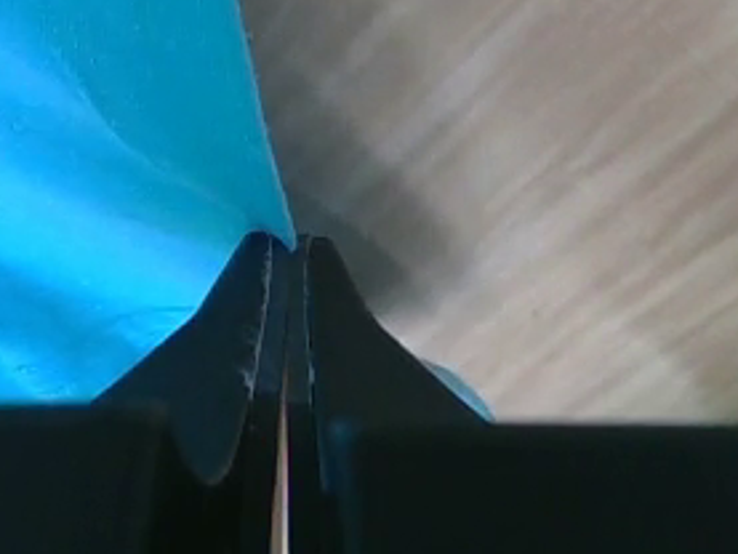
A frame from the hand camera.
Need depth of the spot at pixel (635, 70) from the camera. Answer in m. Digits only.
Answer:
0.176
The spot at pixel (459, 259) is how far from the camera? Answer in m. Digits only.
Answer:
0.207
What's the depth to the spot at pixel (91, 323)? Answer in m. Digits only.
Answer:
0.207
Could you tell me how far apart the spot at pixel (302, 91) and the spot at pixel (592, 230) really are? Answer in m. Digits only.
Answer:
0.061
